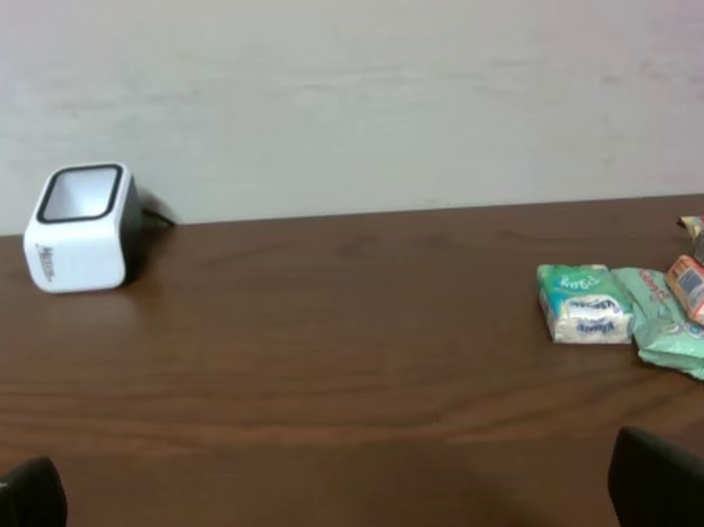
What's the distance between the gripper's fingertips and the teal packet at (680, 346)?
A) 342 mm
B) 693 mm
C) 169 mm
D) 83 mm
A
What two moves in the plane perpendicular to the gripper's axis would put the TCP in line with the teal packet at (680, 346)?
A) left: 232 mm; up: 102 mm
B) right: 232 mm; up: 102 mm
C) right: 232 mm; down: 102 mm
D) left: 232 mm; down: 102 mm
C
